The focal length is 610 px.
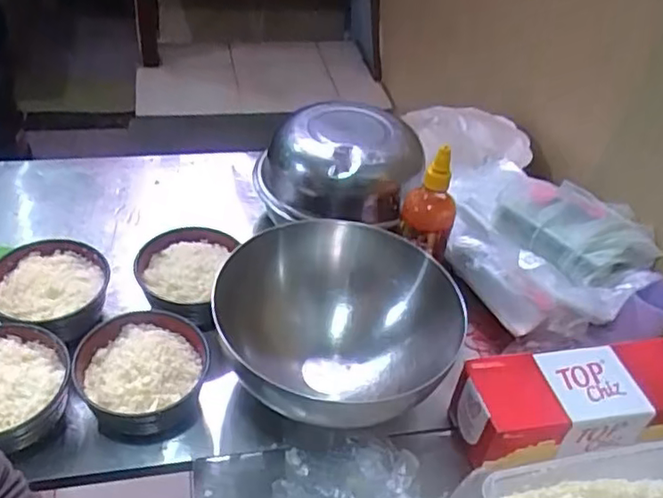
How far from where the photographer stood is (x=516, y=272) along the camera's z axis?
2.595 ft

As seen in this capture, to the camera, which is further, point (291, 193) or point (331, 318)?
point (291, 193)

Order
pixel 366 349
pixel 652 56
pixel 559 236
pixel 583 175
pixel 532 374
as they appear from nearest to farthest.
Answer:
pixel 532 374, pixel 366 349, pixel 559 236, pixel 652 56, pixel 583 175

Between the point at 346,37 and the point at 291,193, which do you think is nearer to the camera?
the point at 291,193

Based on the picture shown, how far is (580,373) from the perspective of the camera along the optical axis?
0.698m

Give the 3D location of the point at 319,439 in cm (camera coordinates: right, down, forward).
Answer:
(-1.4, 21.1, 68.0)

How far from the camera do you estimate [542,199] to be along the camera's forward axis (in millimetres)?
891

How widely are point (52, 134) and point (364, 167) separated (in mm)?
1709

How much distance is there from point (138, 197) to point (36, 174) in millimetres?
170

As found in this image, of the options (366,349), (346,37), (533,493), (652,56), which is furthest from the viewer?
(346,37)

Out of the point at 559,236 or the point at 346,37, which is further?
the point at 346,37

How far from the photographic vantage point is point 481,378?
68.2 centimetres

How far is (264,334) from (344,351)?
105 millimetres

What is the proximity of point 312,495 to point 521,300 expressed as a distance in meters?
0.354

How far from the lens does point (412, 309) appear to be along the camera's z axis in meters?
0.726

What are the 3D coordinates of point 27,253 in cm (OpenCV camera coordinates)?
(-38.8, 0.5, 76.2)

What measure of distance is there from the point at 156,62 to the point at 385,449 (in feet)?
4.776

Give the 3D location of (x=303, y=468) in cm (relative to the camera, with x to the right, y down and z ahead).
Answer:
(-3.0, 23.3, 65.1)

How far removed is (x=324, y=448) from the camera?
26.51 inches

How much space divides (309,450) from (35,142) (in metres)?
1.914

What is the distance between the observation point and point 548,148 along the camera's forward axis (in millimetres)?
1167

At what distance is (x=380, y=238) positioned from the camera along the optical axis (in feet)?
2.522

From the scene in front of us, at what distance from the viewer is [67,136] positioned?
2.129 metres
